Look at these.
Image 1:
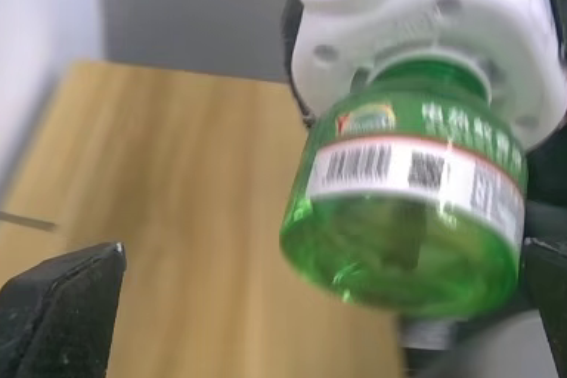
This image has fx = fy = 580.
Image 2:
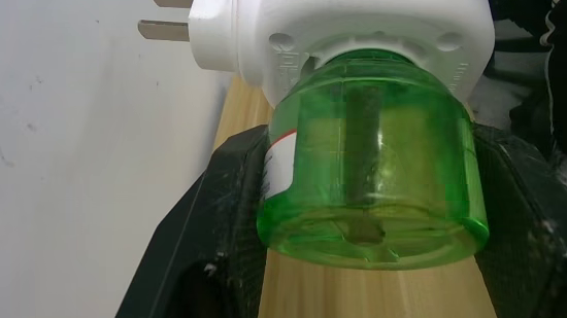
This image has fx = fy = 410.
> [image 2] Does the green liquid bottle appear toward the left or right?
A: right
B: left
A
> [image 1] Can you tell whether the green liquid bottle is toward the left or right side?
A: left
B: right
B
